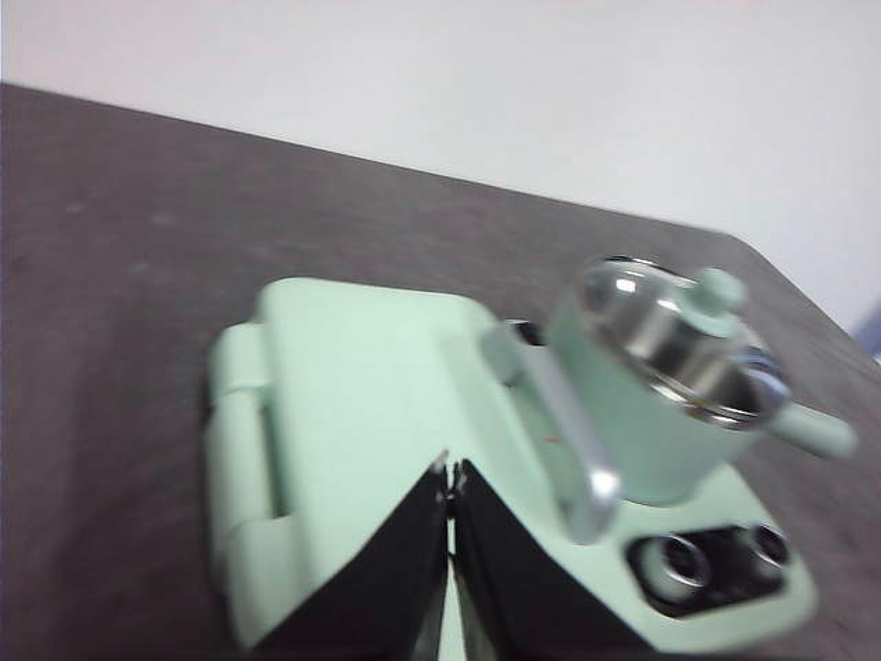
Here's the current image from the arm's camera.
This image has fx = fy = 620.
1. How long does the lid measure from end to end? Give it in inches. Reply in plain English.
5.8 inches.
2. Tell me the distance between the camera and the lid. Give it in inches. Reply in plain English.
Roughly 15.9 inches.
